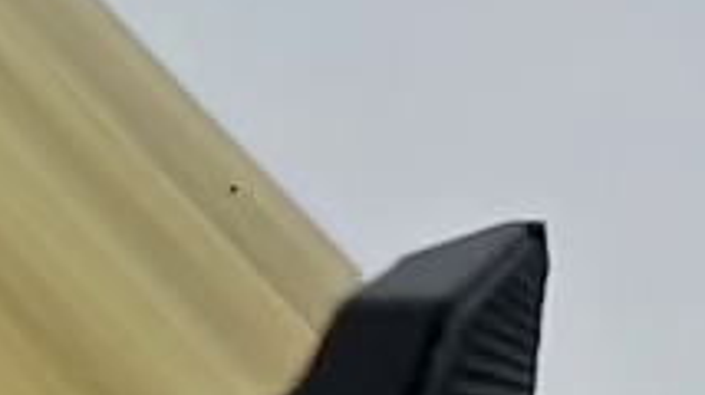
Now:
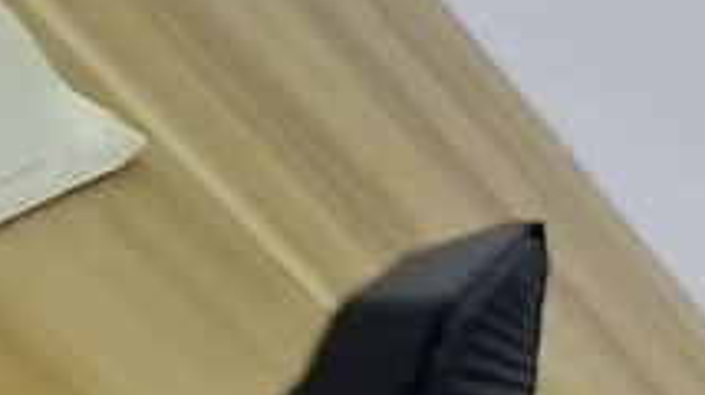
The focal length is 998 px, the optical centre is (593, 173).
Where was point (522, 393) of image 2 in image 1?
on the gripper
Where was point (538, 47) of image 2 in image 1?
out of view
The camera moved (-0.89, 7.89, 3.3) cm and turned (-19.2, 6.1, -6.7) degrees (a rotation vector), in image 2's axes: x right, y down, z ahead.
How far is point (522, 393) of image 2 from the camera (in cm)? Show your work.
In image 1: it moves with the camera, so can't triangulate
Depth ≈ 8.4 cm
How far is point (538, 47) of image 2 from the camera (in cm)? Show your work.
In image 1: out of view, so can't triangulate
Depth ≈ 63.3 cm
